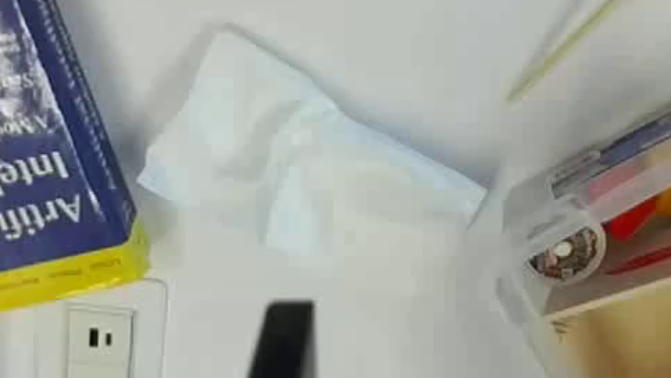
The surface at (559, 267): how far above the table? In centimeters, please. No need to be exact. 4 cm.
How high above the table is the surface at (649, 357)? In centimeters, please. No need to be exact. 4 cm.
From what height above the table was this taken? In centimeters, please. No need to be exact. 56 cm.
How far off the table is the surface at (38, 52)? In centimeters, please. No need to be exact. 4 cm.
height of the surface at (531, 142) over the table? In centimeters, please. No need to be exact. 0 cm.
